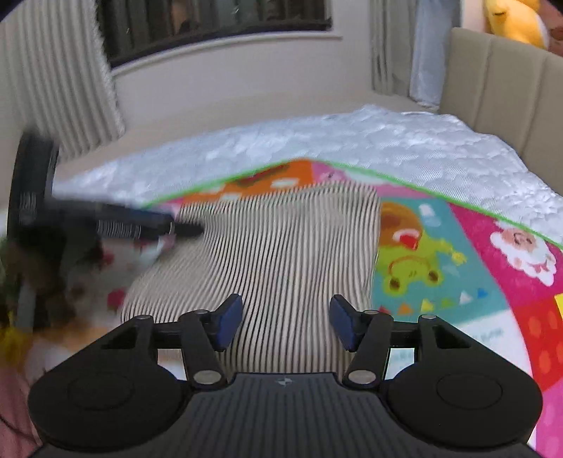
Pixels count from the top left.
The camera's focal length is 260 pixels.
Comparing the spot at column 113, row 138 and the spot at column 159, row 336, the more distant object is the spot at column 113, row 138.
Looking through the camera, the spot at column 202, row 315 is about 9 centimetres away.
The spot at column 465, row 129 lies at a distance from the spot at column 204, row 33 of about 127 centimetres.
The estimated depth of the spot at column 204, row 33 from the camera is 102 centimetres.
